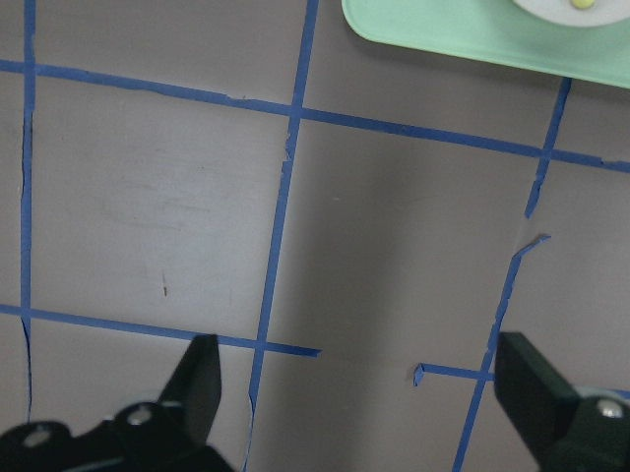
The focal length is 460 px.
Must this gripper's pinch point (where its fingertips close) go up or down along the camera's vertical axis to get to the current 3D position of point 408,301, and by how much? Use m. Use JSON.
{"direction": "down", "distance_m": 0.029}

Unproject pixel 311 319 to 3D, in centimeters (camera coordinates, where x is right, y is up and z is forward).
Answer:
(-1.2, -8.6, 46.7)

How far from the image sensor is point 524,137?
1.390ft

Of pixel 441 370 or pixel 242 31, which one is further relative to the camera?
pixel 441 370

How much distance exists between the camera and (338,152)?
1.394ft

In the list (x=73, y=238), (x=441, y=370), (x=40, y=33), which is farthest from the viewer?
(x=441, y=370)

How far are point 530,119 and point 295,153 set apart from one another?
21.6 cm

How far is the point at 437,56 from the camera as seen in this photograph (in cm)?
40.4

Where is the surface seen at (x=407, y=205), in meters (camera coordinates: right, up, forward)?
(0.080, 0.028, 0.438)

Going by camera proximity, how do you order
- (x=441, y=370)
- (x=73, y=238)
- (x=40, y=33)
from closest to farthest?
(x=40, y=33)
(x=73, y=238)
(x=441, y=370)

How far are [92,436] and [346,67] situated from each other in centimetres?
36.8

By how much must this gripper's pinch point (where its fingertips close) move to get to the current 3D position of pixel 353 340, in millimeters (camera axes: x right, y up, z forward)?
(20, -71, 314)

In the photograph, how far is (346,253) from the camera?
450 millimetres

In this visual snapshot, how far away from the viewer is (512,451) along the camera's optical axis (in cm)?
51.1

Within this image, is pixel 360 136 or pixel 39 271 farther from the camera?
pixel 39 271

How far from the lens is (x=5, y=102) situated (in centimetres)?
40.9

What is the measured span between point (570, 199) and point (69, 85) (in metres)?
0.47

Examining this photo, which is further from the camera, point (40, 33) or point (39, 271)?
point (39, 271)

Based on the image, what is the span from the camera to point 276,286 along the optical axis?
45.7 centimetres

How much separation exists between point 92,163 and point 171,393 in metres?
0.37

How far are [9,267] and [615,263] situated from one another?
0.60m

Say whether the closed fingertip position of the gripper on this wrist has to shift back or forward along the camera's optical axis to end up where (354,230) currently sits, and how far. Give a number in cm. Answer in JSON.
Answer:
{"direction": "forward", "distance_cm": 28.5}

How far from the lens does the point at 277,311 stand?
0.46 metres

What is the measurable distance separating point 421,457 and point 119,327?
0.35 meters

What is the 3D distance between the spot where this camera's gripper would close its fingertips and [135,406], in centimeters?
7.9

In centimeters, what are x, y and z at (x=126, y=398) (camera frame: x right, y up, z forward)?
(-20.8, -17.4, 48.6)

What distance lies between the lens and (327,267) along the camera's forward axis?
0.45 m
